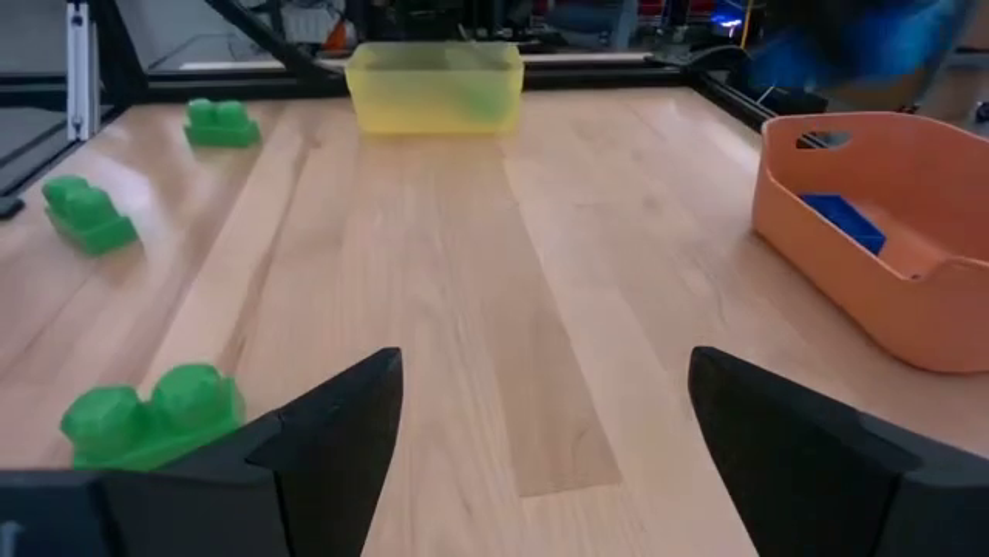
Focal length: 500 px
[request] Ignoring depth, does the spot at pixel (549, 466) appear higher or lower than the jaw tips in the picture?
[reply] Lower.
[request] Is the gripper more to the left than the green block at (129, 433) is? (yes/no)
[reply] No.
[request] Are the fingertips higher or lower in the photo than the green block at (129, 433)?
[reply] Higher.
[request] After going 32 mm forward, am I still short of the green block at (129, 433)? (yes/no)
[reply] Yes.
